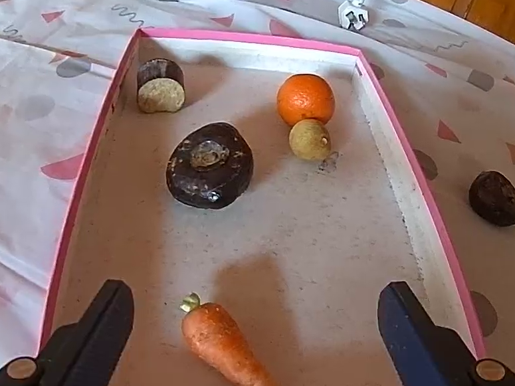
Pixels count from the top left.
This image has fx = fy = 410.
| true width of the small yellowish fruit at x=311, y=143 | 0.025 metres |
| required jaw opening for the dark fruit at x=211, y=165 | 0.048 metres |
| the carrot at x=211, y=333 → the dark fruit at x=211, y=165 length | 0.088 metres |
